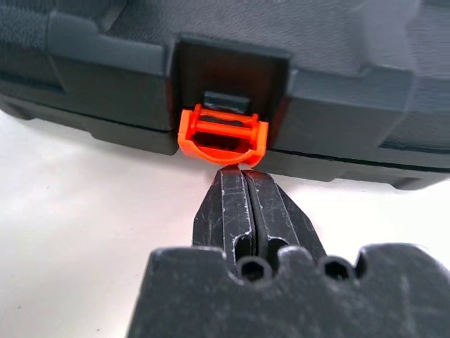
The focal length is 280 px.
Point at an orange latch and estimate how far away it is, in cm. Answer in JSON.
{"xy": [223, 134], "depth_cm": 7.9}
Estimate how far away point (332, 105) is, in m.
0.07
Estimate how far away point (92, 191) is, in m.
0.12
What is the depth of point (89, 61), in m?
0.07
